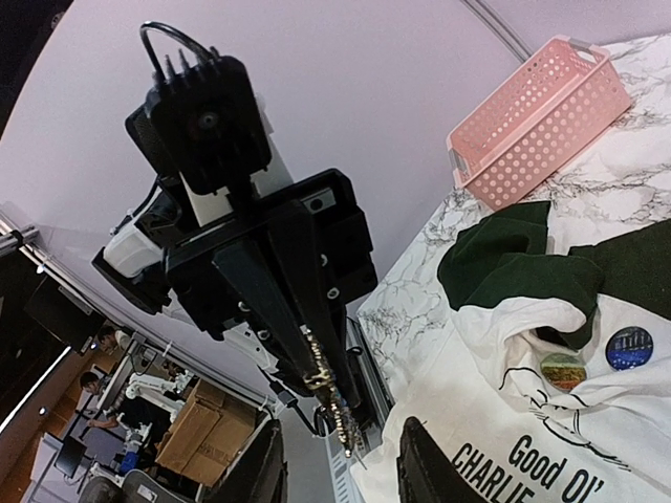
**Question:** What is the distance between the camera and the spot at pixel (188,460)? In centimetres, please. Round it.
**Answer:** 78 centimetres

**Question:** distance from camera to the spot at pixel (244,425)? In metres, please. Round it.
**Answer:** 0.80 metres

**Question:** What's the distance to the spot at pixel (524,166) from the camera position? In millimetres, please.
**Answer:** 435 millimetres

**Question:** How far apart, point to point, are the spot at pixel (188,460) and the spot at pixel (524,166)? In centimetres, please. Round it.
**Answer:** 100 centimetres

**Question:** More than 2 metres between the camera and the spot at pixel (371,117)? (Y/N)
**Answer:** N

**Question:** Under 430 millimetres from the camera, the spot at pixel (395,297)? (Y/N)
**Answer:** N

